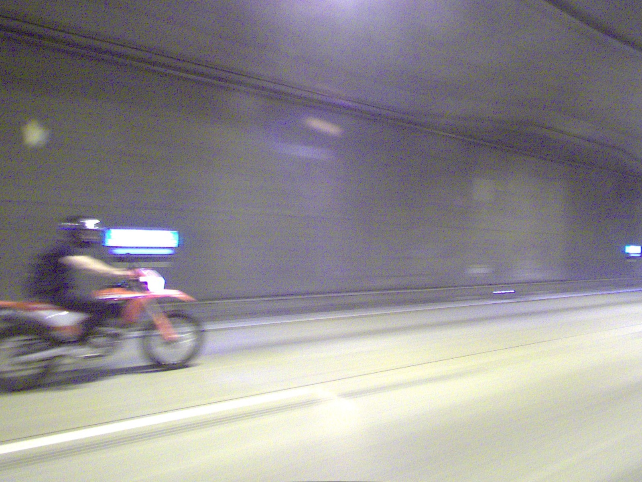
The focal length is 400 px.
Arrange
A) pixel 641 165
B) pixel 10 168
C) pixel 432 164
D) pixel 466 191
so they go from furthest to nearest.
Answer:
1. pixel 641 165
2. pixel 466 191
3. pixel 432 164
4. pixel 10 168

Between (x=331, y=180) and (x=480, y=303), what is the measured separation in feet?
16.1

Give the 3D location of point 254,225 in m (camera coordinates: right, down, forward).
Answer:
(-1.53, -0.35, 9.19)

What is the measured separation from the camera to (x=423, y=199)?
38.6ft

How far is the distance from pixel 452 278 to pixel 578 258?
298 inches

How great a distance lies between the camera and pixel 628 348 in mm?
5817

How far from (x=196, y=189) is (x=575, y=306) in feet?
31.6

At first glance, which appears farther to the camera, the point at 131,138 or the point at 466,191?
the point at 466,191

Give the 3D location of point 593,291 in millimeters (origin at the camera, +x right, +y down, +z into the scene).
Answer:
(9342, 1642, 13177)

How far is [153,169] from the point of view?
8219mm

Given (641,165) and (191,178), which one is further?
(641,165)

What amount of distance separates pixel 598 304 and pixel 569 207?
22.1 ft

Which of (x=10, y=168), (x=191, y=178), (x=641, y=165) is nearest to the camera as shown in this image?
(x=10, y=168)

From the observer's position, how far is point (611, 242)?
17466 millimetres

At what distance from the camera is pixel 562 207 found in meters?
15.4

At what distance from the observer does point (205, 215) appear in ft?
28.4

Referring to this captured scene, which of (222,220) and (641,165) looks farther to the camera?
(641,165)

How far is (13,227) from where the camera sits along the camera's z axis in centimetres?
712

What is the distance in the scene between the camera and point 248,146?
907 centimetres

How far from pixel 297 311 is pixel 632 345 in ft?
19.6

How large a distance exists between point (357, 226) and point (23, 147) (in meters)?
7.18

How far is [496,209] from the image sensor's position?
13.5m

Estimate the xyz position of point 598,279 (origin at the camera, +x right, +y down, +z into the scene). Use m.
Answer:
(11.53, 1.54, 15.95)
